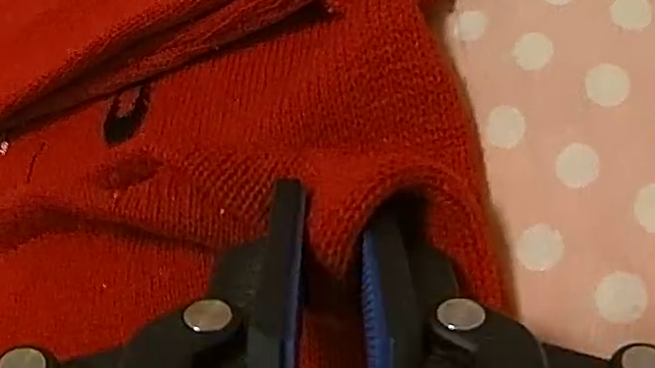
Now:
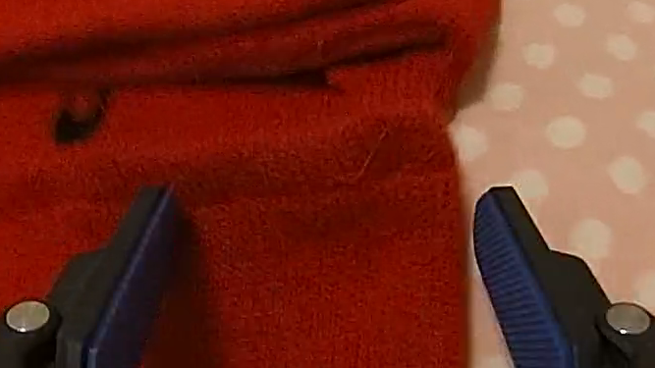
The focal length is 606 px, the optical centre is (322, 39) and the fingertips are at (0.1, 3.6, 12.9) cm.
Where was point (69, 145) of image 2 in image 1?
[121, 141]
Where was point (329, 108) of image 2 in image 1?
[334, 34]
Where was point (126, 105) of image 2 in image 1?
[162, 89]
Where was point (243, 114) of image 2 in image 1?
[261, 63]
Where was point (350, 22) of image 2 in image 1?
out of view
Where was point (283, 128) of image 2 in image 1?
[298, 64]
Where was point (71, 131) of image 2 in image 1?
[120, 128]
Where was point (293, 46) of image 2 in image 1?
out of view
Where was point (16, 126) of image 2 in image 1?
[69, 140]
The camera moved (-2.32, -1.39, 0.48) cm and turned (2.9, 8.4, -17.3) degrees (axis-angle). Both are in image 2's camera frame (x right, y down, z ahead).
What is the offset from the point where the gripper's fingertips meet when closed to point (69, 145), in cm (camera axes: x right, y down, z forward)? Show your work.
In image 1: (121, 141)
Lens distortion: large, but it mostly cancels out here
Corrected for the turn = (121, 141) rotated by (-2.9, -8.4, 17.3) degrees = (-12, 97)
Parallax in x = -12 - 69 = -81 px
Pixels from centre = -12 - 322 = -334 px
Depth = (focal length × move right - pixels from centre × move ahead) / parallax = (606 × (-2.32) - (-334) × 0.48) / (-81) = (-1405.92 - (-160.32)) / (-81) = -1245.6 / (-81) = 15.4 cm
Right of the camera ≈ -6.9 cm
Down from the camera ≈ 2.9 cm
From the fingertips = (right, down, depth) - fingertips = (-6.9, 2.9, 15.4) - (0.1, 3.6, 12.9) = (-7.0, -0.7, 2.5) cm
Is that point where the fingertips would close? no
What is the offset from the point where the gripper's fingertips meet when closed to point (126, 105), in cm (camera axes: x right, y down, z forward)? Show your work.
In image 1: (162, 89)
Lens distortion: small
Corrected for the turn = (162, 89) rotated by (-2.9, -8.4, 17.3) degrees = (50, 56)
Parallax in x = 50 - 126 = -76 px
Pixels from centre = 50 - 322 = -272 px
Depth = (focal length × move right - pixels from centre × move ahead) / parallax = (606 × (-2.32) - (-272) × 0.48) / (-76) = (-1405.92 - (-130.56)) / (-76) = -1275.36 / (-76) = 16.8 cm
Right of the camera ≈ -5.7 cm
Down from the camera ≈ 1.9 cm
From the fingertips = (right, down, depth) - fingertips = (-5.7, 1.9, 16.8) - (0.1, 3.6, 12.9) = (-5.8, -1.7, 3.9) cm
Is that point where the fingertips would close? no
